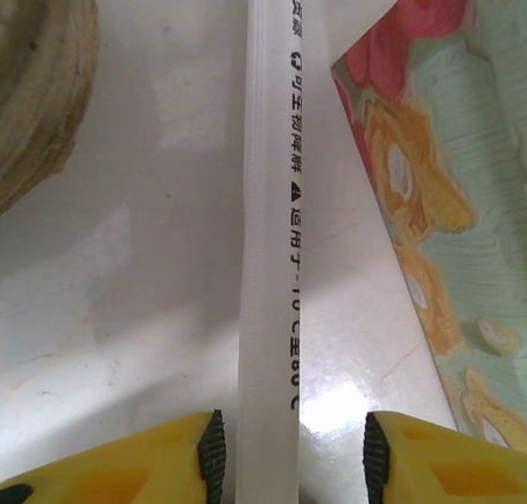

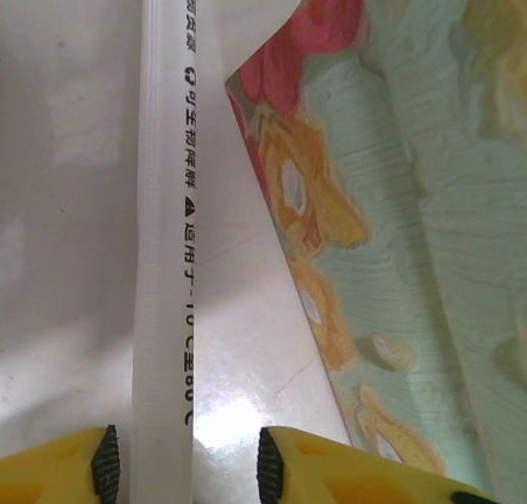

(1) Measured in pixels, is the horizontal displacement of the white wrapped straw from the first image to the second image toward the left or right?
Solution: left
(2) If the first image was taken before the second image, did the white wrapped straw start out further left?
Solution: no
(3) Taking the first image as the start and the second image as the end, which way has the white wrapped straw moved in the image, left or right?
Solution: left
